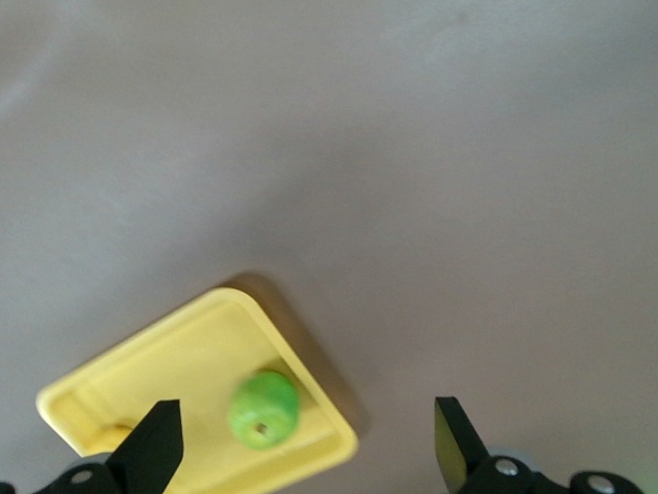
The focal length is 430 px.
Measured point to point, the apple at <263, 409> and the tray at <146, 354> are 172mm apart.
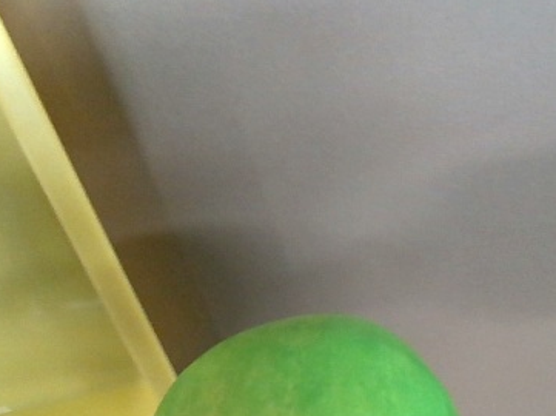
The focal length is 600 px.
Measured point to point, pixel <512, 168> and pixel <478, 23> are 63mm apart.
